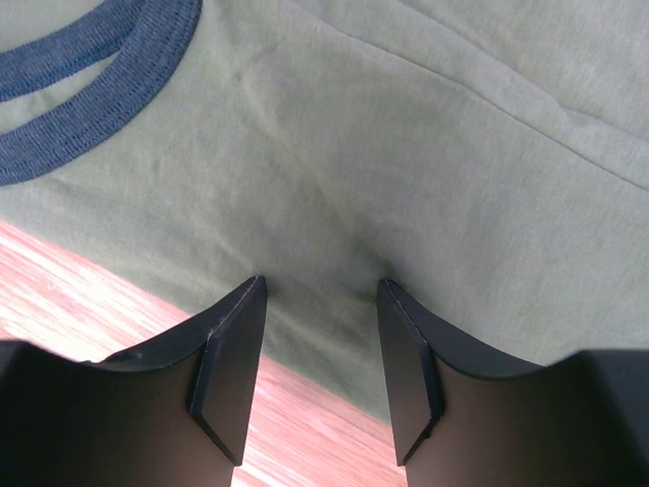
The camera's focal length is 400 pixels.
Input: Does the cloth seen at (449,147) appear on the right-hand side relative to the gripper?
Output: yes
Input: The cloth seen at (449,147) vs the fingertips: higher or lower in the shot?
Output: higher
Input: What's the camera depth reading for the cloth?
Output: 5.6 inches
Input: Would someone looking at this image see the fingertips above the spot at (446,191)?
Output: no
